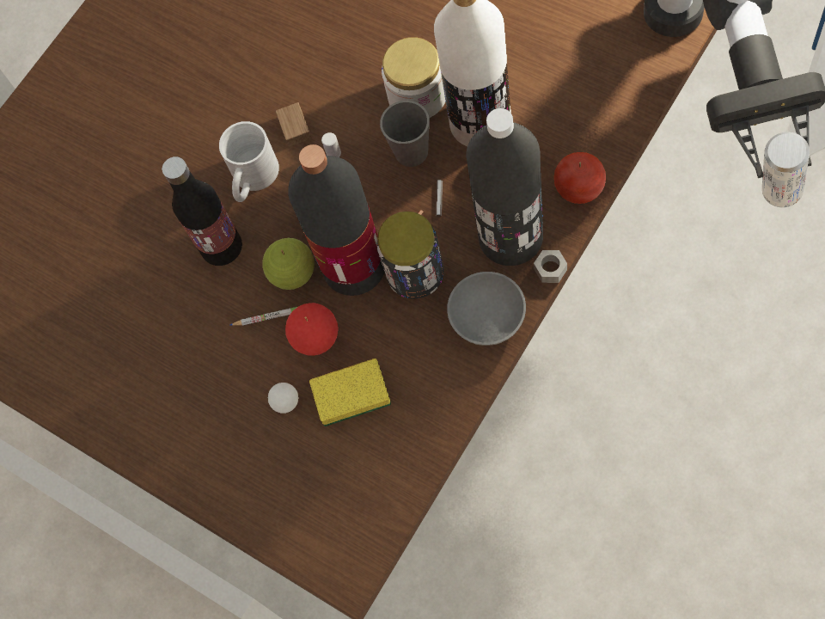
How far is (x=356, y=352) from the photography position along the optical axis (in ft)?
5.527

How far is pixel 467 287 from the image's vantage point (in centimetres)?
168.1

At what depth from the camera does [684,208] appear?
2.708 metres

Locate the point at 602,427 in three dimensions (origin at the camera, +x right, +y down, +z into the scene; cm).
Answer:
(38.4, 23.8, 254.8)

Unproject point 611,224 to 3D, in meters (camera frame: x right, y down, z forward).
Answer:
(0.427, -0.182, 2.713)

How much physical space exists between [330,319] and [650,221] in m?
1.239

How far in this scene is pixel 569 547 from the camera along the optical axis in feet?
8.093

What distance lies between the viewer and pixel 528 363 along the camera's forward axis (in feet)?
8.588

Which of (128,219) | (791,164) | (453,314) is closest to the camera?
(791,164)

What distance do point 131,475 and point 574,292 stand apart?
126.0 cm

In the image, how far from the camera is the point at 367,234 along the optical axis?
1592 mm

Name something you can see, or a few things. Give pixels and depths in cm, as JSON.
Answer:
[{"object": "mug", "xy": [247, 150], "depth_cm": 181.0}, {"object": "bottle", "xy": [506, 189], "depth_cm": 150.0}]

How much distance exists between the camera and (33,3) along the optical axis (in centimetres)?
311.0

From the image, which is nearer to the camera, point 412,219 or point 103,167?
point 412,219

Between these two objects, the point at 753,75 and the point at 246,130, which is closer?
the point at 753,75

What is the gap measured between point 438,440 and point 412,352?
0.417ft

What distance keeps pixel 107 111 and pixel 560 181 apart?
2.251ft

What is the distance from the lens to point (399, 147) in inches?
67.51
